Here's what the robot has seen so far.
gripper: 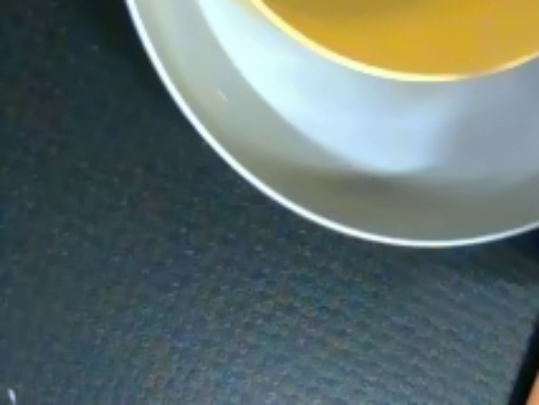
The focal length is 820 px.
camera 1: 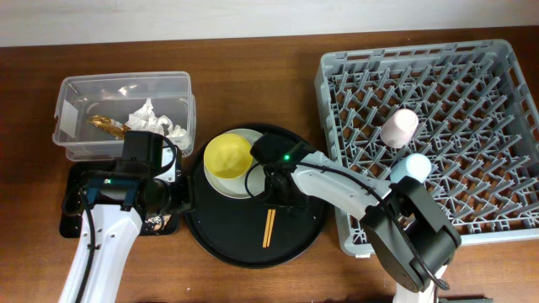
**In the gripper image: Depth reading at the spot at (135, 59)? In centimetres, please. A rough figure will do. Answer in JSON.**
{"result_cm": 22}

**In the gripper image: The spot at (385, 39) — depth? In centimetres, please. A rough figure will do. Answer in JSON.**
{"result_cm": 22}

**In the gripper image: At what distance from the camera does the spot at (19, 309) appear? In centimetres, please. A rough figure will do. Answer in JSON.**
{"result_cm": 21}

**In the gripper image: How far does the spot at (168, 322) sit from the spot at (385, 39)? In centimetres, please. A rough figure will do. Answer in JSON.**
{"result_cm": 9}

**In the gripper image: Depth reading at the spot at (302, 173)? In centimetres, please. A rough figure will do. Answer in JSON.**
{"result_cm": 24}

